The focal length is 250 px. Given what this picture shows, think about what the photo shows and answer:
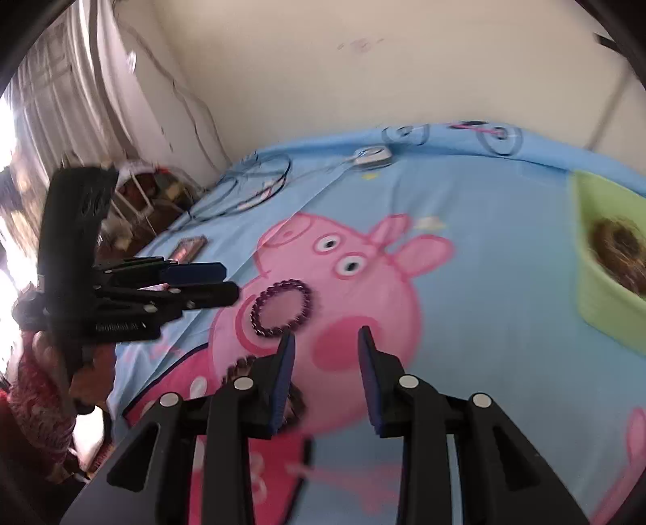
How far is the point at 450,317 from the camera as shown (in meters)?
0.147

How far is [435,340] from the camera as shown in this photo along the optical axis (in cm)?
14.1

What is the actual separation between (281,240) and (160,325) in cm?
18.8

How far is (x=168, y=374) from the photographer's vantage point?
0.635 ft

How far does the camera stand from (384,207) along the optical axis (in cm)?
26.1

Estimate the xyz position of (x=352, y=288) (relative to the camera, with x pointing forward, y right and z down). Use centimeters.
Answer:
(19.6, 2.2, 1.0)

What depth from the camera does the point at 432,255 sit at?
7.49 inches

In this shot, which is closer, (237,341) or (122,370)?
(237,341)

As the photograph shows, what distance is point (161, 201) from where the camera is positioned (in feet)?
2.083

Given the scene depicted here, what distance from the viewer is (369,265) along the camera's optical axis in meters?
0.207

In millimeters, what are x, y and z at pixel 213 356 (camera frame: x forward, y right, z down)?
(193, -97, 70)

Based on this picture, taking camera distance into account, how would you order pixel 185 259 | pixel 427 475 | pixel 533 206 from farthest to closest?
1. pixel 185 259
2. pixel 533 206
3. pixel 427 475

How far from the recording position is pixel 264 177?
0.482 meters

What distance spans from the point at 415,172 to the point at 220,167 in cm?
63.3

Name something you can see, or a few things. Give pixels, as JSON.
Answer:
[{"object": "purple bracelet", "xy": [255, 313]}, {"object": "red patterned sleeve", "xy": [32, 384]}, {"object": "dark bracelet", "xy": [242, 364]}, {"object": "tray", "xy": [598, 291]}]

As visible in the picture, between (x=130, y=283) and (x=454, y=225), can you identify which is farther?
(x=454, y=225)

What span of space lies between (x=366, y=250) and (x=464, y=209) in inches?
4.46

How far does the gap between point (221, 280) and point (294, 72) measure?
449 mm
